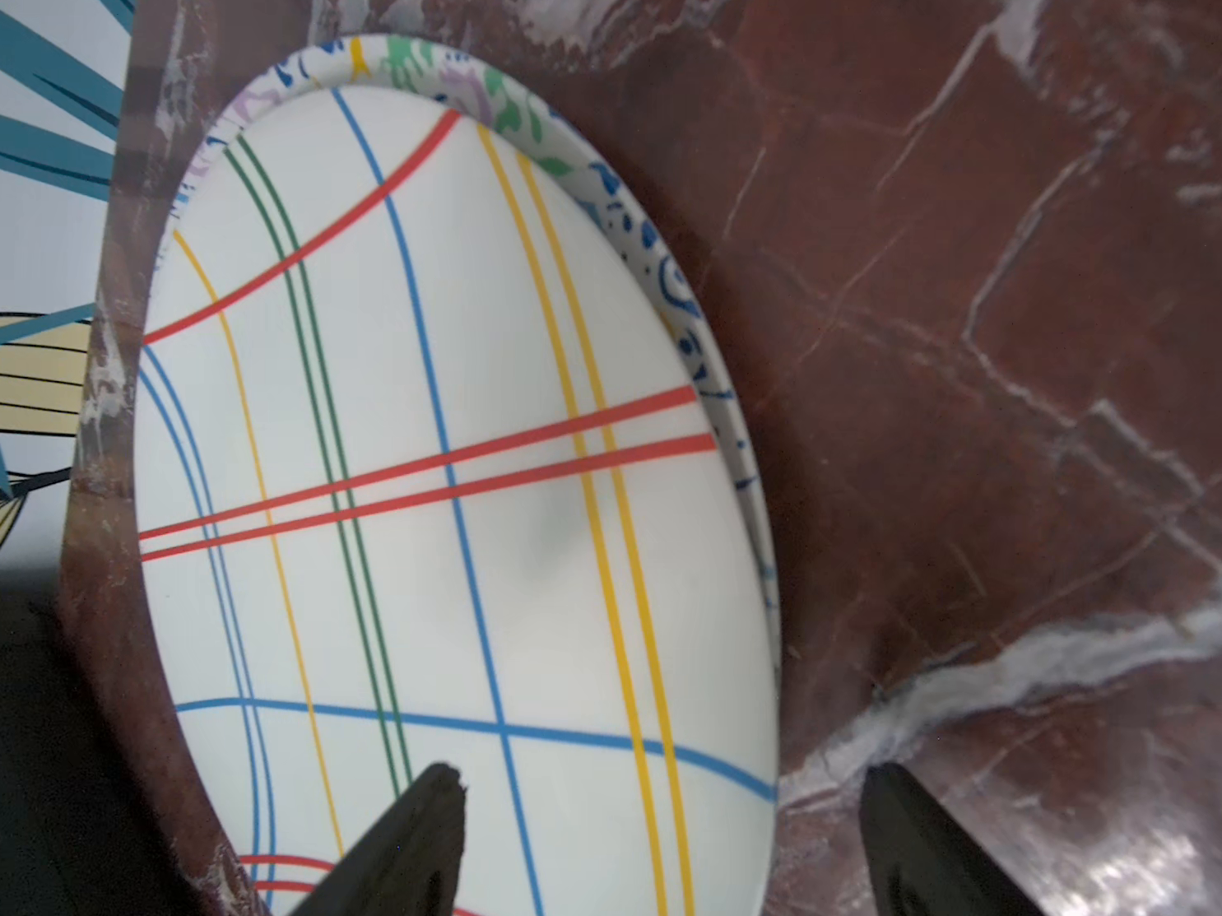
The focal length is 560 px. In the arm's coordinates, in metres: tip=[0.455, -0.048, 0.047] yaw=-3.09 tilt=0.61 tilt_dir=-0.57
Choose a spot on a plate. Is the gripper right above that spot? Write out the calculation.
Plate: at (451, 567)
Going straight down, the gripper lands at: (703, 743)
Gap right in the image ≈ -0.074 m
Gap up in the image ≈ 0.021 m
Image right, in the arm's axes = (cos(yaw), sin(yaw)) = (cos(-3.09), sin(-3.09)) = (-0.999, -0.052)
Image up, in the arm's axes = (-sin(yaw), cos(yaw)) = (0.052, -0.999)
Move = gap right × image right + gap up × image up = -0.074 × (-0.999, -0.052) + 0.021 × (0.052, -0.999) = (0.075, -0.017) m
Goal = tip + move = (0.455, -0.048) + (0.075, -0.017) = (0.530, -0.065) m
Distance to move = √(0.075² + (-0.017)²) = 0.077 m
Lined up (within 0.02 m)? 0.077 ≥ 0.02, so no
